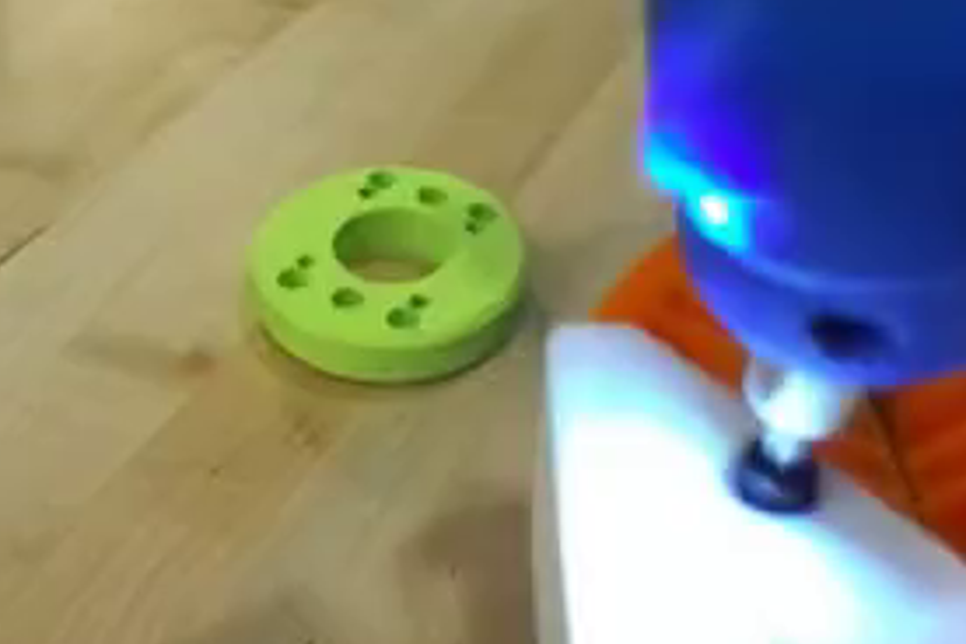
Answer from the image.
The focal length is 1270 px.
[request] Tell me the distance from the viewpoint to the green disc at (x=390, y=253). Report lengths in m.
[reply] approximately 0.425 m
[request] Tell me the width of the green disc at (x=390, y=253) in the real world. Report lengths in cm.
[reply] approximately 8.6 cm
